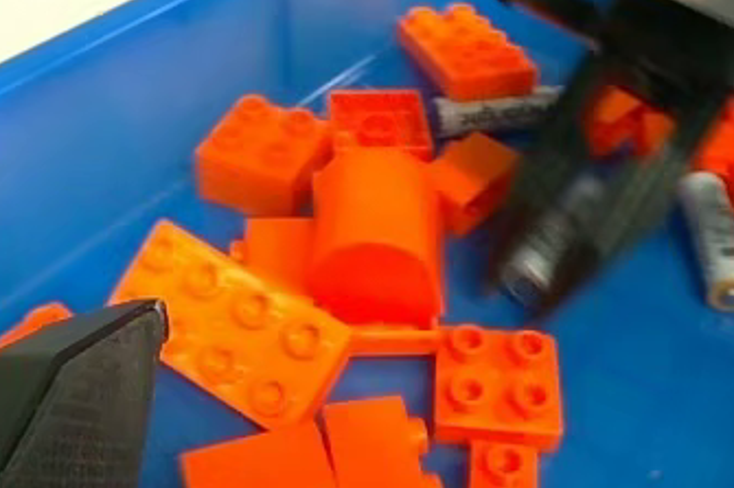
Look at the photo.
Input: Consider two statements: the orange block @ (248, 342) is to the right of the white battery @ (726, 270), and the orange block @ (248, 342) is to the left of the white battery @ (726, 270). Which statement fails, the second claim or the first claim?
Output: the first claim
Input: Suppose the white battery @ (726, 270) is centered in the frame; which way should the camera turn to center the orange block @ (248, 342) instead, right or left?
Output: left
